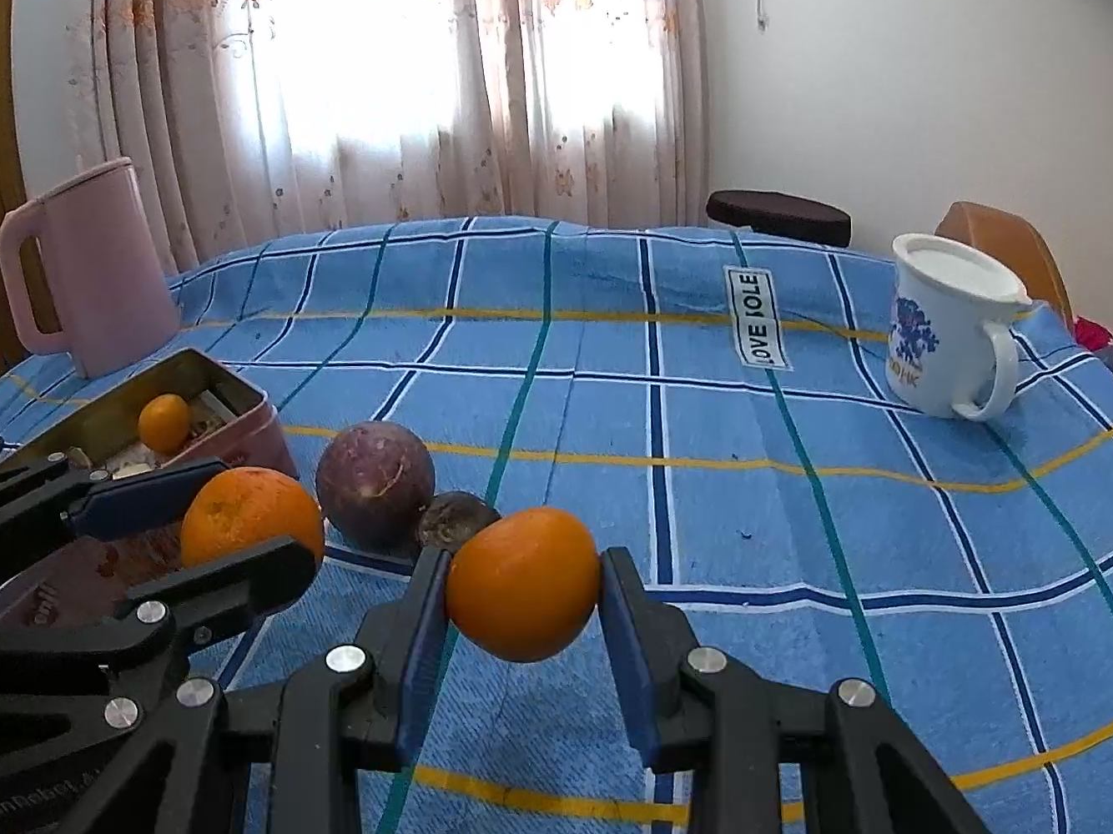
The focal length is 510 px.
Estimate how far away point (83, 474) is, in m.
0.118
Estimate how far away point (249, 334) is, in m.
0.422
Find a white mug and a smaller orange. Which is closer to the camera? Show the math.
White mug: pixel (945, 327), depth ≈ 21.4 cm
Smaller orange: pixel (524, 584), depth ≈ 10.3 cm
Depths: 10.3 < 21.4
Answer: smaller orange
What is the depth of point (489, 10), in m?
1.083
